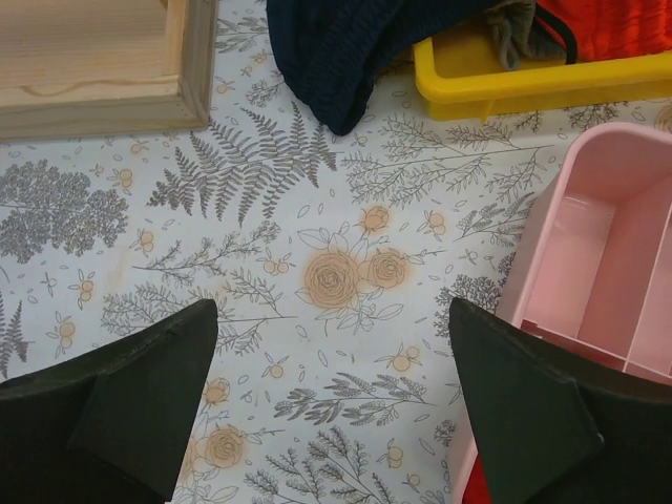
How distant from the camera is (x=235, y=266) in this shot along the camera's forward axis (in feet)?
1.03

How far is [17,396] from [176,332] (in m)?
0.05

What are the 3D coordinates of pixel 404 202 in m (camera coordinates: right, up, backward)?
(0.051, 0.041, -0.309)

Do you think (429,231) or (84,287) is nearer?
(429,231)

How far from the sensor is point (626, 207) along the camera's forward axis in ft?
0.88

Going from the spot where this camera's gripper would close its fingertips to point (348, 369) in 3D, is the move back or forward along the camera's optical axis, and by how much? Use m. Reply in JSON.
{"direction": "forward", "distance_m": 0.142}

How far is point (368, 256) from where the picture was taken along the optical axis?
1.000 feet

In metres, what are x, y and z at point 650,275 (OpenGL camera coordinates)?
(0.167, -0.010, -0.216)

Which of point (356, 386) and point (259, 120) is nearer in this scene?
point (356, 386)

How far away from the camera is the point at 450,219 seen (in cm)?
30.3

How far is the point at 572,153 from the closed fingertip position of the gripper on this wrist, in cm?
16.1

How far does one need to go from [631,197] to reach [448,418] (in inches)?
7.39

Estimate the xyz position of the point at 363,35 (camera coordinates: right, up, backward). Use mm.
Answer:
(17, 136, -251)

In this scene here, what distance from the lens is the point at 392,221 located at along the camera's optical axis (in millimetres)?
308

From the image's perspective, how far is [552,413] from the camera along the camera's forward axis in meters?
0.08

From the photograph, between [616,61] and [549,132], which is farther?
[549,132]

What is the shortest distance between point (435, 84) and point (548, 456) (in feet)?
0.76

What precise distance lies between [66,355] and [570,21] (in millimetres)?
449

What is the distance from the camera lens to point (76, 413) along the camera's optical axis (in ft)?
0.23

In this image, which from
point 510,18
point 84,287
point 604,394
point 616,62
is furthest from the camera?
point 84,287

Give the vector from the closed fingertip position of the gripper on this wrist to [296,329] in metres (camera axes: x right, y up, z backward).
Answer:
(-0.028, -0.034, -0.151)

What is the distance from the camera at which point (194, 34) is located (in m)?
0.32

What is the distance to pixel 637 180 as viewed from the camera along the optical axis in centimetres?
24.4

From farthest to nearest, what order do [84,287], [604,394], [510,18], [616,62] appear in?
[84,287] → [510,18] → [616,62] → [604,394]

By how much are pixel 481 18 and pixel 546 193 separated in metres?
0.17

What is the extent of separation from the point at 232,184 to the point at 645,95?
12.36 inches

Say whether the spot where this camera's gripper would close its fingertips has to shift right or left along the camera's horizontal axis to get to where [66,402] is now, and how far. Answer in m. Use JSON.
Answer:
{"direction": "left", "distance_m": 0.043}
